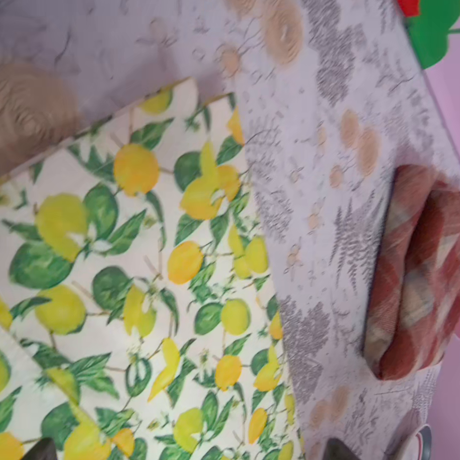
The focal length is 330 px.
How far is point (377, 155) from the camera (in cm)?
31.9
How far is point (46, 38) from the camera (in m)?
0.132
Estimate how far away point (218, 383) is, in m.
0.210
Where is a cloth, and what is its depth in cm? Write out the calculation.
Location: (431, 243)
Opposite edges: (406, 375), (447, 184)
Apparent span = √((447 − 406)² + (375 − 184)²) = 195 px
Physical span ≈ 19.2 cm
Distance = focal length × physical span / apparent span = 330 × 19.2 / 195 = 32.5 cm
